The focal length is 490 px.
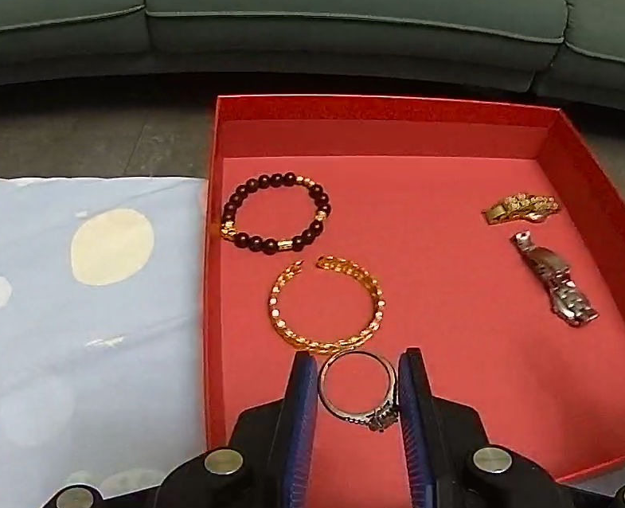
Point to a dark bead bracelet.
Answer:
[279,217]

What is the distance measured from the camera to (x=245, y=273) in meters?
0.261

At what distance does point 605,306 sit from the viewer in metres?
0.260

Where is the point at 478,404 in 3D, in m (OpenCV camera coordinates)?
(0.079, 0.074, 0.221)

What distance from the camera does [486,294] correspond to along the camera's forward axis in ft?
0.867

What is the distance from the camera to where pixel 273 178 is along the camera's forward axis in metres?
0.301

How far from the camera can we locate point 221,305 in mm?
248

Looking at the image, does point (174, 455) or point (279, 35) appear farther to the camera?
point (279, 35)

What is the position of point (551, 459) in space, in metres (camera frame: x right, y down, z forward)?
(0.112, 0.100, 0.202)

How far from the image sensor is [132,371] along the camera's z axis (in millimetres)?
223

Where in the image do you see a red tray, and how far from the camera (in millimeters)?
(465, 335), 246 millimeters

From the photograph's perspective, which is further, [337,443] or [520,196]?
[520,196]

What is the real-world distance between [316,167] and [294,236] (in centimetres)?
6.1

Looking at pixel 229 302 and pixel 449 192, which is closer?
pixel 229 302

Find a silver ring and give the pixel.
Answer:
[355,388]

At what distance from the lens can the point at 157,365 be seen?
226 millimetres

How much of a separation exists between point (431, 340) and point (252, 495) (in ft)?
0.596

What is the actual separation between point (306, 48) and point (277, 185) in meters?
0.512

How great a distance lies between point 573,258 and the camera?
0.929 ft

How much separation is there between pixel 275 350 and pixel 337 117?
0.153 metres

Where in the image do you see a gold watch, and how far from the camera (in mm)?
[522, 207], 294 mm

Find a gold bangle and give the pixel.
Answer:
(327, 305)

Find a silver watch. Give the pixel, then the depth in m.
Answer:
(554, 281), 0.259 m
